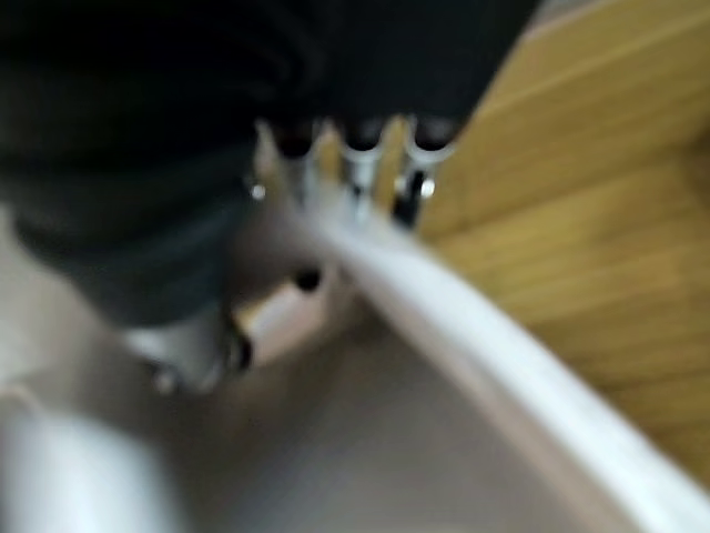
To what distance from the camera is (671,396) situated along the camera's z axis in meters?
0.157

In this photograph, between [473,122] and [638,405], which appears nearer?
[638,405]

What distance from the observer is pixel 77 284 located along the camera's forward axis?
8.0 cm

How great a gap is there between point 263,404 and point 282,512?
0.048m

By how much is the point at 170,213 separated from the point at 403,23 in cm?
5.6

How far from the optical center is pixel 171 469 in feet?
0.502

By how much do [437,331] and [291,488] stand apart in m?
0.083

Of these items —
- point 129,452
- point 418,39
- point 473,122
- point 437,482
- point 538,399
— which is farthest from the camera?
point 473,122

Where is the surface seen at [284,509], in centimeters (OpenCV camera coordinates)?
(-2.0, 8.4, 13.0)

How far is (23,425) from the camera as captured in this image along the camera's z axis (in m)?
0.147

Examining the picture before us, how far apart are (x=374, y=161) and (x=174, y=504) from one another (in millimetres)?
155

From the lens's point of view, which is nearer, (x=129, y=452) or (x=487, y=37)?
(x=487, y=37)

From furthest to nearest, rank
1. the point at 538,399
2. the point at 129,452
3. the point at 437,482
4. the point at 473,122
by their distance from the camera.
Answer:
the point at 473,122 → the point at 129,452 → the point at 437,482 → the point at 538,399

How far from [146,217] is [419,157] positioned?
0.271 ft

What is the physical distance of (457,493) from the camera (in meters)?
0.119

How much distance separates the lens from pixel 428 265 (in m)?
0.125

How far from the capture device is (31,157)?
2.17 inches

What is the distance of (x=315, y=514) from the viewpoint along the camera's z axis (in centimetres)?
12.5

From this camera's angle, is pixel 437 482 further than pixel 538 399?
Yes

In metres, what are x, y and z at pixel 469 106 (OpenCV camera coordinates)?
(0.031, -0.041, 0.083)

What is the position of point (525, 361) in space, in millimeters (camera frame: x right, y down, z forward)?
(56, 24, 106)

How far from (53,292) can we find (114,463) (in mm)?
84

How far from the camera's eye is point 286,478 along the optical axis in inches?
5.46
